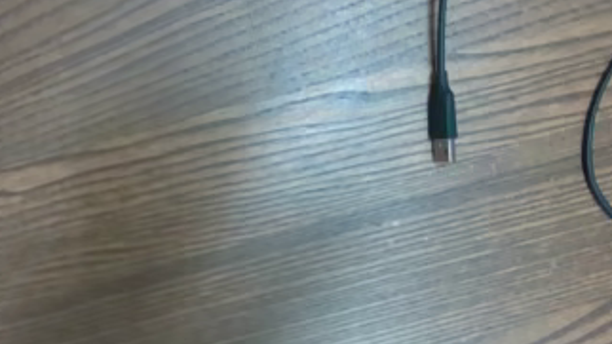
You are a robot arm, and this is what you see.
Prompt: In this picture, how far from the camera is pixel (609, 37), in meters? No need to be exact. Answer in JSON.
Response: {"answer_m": 0.36}

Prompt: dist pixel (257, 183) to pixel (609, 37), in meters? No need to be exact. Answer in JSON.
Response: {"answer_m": 0.22}

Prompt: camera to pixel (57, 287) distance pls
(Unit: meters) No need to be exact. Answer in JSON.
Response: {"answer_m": 0.33}

